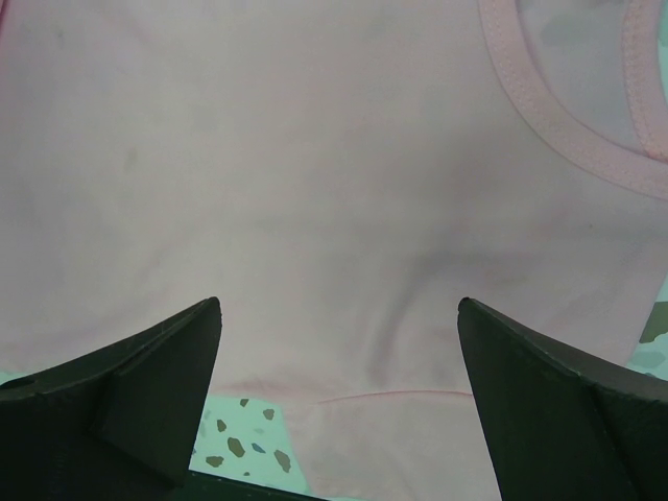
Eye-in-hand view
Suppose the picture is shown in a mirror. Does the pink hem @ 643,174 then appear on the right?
No.
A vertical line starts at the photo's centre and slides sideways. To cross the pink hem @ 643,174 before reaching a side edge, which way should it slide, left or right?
Right.
